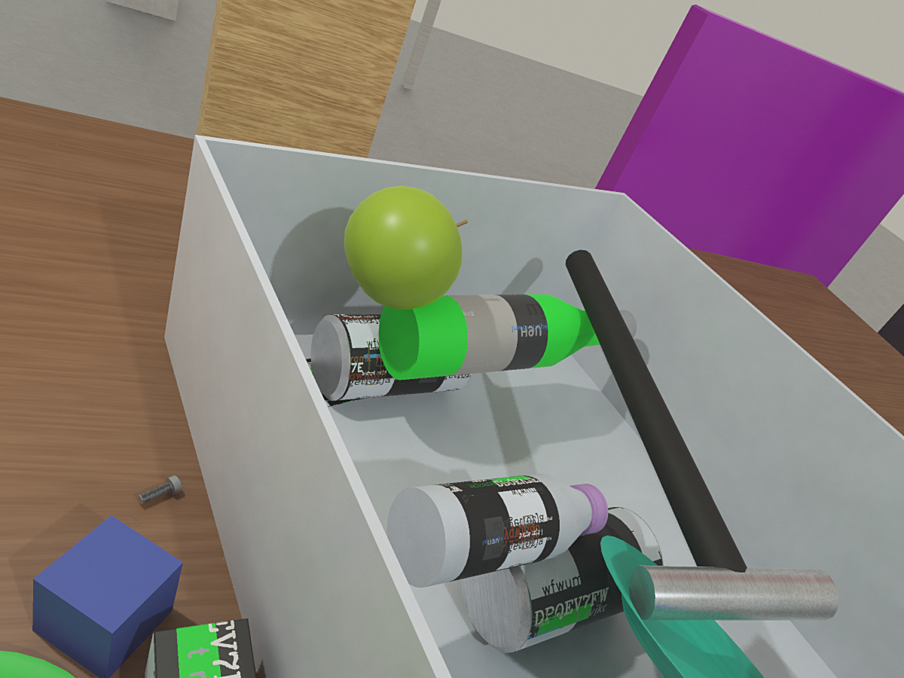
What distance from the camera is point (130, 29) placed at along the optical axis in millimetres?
2626

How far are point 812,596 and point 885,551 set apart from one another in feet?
0.495

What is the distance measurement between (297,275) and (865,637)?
19.49 inches

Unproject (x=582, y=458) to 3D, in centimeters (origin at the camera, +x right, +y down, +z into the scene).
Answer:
(11.4, 10.4, 59.1)

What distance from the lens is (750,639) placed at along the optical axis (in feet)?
1.631

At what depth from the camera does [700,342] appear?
0.587 metres

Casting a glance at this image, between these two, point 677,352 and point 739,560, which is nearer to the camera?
point 739,560

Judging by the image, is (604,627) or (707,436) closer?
(604,627)

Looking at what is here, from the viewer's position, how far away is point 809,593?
0.363m

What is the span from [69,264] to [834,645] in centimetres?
66.0

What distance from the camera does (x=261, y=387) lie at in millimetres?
340

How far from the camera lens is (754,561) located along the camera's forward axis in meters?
0.550

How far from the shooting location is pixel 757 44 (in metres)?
1.233

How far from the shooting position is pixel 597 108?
4452mm

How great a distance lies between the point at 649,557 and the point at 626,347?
0.148 m

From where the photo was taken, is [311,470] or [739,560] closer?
[311,470]

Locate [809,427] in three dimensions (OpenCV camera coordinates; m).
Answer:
(0.268, 0.066, 0.510)
